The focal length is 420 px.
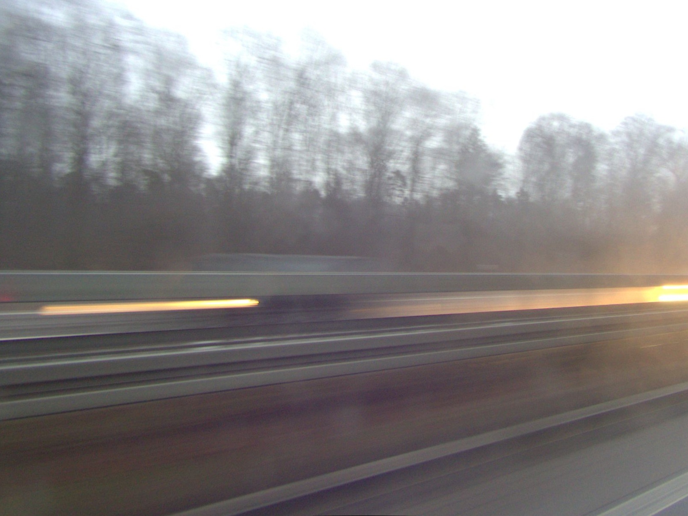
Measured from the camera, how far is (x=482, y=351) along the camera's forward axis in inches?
171

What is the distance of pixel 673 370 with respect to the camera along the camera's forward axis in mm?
5051

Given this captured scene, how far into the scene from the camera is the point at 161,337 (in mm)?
3604

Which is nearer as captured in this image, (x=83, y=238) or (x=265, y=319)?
(x=83, y=238)

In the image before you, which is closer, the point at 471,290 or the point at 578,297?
the point at 471,290

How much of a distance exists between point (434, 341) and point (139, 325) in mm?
2572

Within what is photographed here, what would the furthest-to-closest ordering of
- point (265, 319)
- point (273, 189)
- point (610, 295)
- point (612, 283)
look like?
point (273, 189) > point (610, 295) > point (612, 283) > point (265, 319)

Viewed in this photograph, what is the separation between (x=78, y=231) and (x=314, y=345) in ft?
6.06

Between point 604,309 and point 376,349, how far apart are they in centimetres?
417

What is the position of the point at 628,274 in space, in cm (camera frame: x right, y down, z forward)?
(415, 24, 596)

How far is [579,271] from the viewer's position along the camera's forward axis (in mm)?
5569

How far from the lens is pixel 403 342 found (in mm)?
3855

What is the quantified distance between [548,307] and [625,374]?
1356mm

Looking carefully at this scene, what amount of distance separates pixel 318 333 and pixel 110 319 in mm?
1751

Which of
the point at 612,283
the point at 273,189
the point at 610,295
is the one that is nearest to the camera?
the point at 612,283

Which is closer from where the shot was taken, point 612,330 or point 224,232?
point 612,330

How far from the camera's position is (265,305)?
355 centimetres

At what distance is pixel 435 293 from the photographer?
4259 millimetres

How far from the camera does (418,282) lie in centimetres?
415

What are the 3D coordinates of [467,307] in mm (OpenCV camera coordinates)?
(1574, 600, 5297)

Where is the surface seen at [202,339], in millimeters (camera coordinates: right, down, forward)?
(-1239, 694, 3793)

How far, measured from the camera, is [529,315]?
5443 millimetres

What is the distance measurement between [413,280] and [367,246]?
44.8 meters
